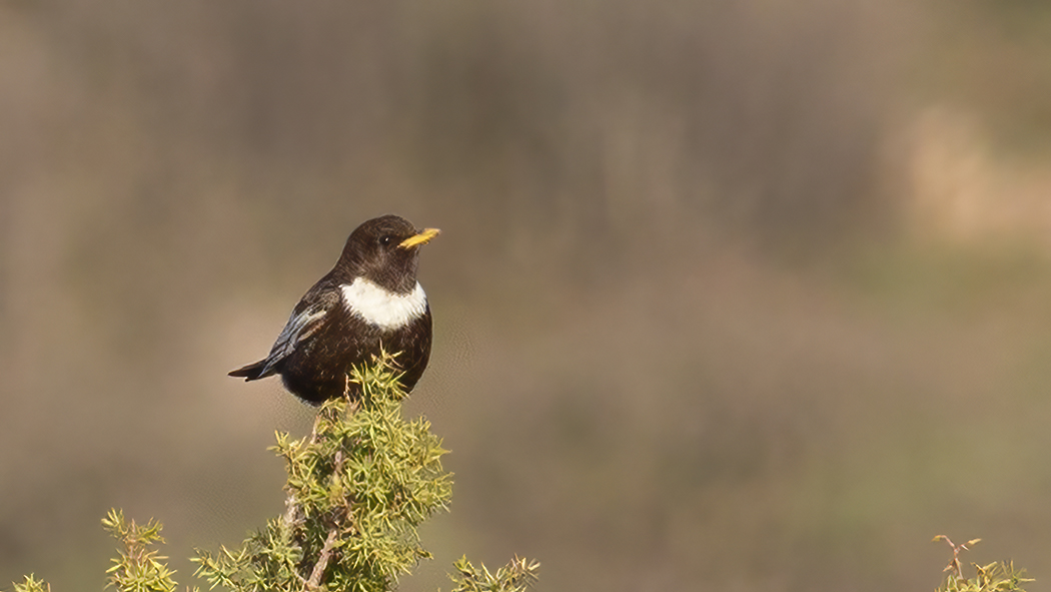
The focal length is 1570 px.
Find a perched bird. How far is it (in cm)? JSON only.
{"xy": [355, 315], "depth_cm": 102.8}
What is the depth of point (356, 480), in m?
0.739
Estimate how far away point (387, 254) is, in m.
1.035
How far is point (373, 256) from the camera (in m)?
1.037
